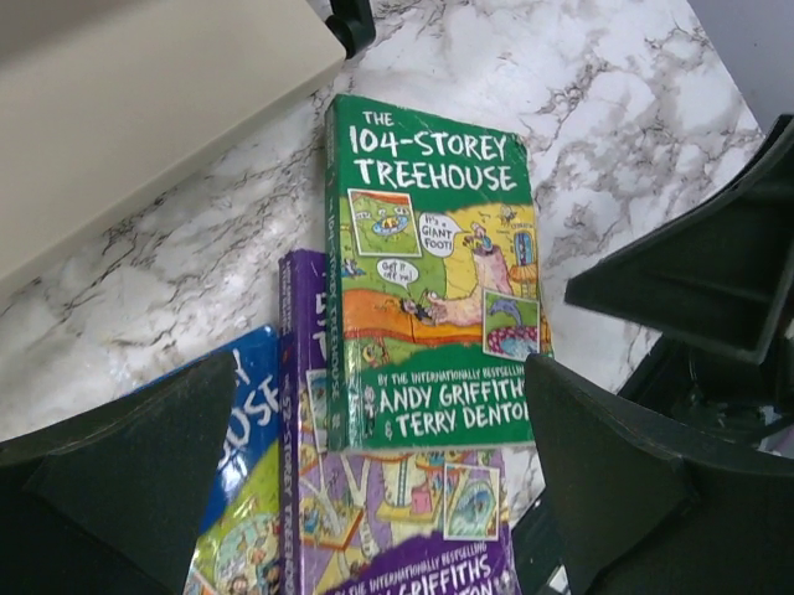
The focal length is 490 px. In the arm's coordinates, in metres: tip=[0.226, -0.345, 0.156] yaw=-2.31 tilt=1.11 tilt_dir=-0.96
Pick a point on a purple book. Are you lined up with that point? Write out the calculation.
Purple book: at (385, 523)
Where the gripper would land, going straight down: (306, 375)
Error right in the picture ~ 0.041 m
Error up in the picture ~ -0.072 m
Picture right, in the arm's axes = (cos(yaw), sin(yaw)) = (cos(-2.31), sin(-2.31)) = (-0.674, -0.739)
Picture up, in the arm's axes = (-sin(yaw), cos(yaw)) = (0.739, -0.674)
Move = error right * picture right + error up * picture up = 0.041 * (-0.674, -0.739) + (-0.072) * (0.739, -0.674) = (-0.081, 0.018) m
Goal = tip + move = (0.226, -0.345) + (-0.081, 0.018) = (0.145, -0.327) m
Distance to move = sqrt((-0.081)**2 + 0.018**2) = 0.083 m
Lined up (within 0.02 m)? 0.083 >= 0.02, so no
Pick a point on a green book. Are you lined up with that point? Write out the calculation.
Green book: at (437, 321)
Where the gripper would land, going straight down: (306, 375)
Error right in the picture ~ 0.066 m
Error up in the picture ~ 0.029 m
Picture right, in the arm's axes = (cos(yaw), sin(yaw)) = (cos(-2.31), sin(-2.31)) = (-0.674, -0.739)
Picture up, in the arm's axes = (-sin(yaw), cos(yaw)) = (0.739, -0.674)
Move = error right * picture right + error up * picture up = 0.066 * (-0.674, -0.739) + 0.029 * (0.739, -0.674) = (-0.023, -0.068) m
Goal = tip + move = (0.226, -0.345) + (-0.023, -0.068) = (0.203, -0.413) m
Distance to move = sqrt((-0.023)**2 + (-0.068)**2) = 0.072 m
Lined up (within 0.02 m)? 0.072 >= 0.02, so no
